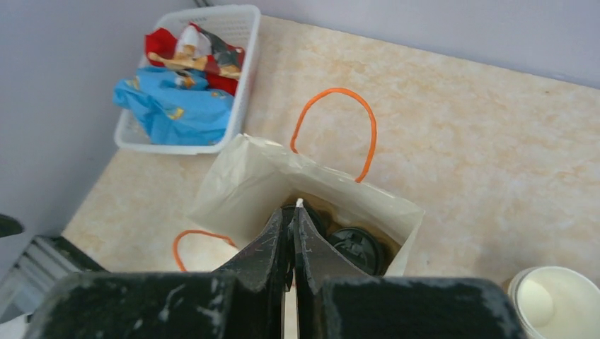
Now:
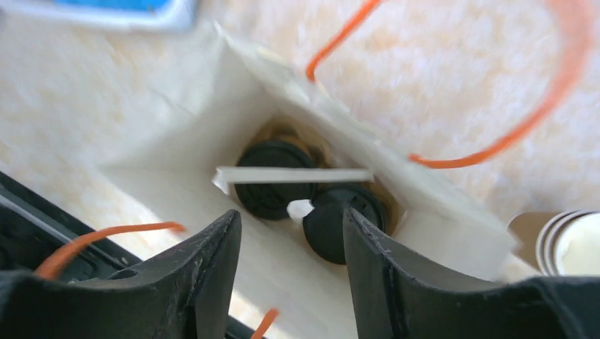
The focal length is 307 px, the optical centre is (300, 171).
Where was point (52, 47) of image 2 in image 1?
[143, 170]
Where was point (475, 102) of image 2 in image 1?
[450, 189]
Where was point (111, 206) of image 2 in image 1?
hidden
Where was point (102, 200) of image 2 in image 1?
hidden
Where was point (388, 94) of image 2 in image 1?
[380, 188]
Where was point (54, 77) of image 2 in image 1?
[142, 190]
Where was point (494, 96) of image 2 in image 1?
[464, 184]
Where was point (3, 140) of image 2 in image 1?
[101, 237]
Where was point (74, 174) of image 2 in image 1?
[145, 261]
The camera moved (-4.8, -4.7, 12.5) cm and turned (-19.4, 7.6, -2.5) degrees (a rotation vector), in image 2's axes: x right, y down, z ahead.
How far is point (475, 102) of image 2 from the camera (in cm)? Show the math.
Same point in image 1: (450, 189)
Lens distortion: small
Corrected for the turn = (450, 189) rotated by (19.4, -7.6, 2.5) degrees = (408, 90)
Parallax in x = 408 - 475 = -67 px
Pixels from centre = 408 - 300 = 108 px
Depth = (focal length × move right - pixels from centre × move ahead) / parallax = (307 × (-4.8) - 108 × 12.5) / (-67) = (-1473.6 - 1350) / (-67) = -2823.6 / (-67) = 42.1 cm
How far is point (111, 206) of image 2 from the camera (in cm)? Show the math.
Same point in image 1: hidden, so can't triangulate
Estimated depth ≈ 47.0 cm
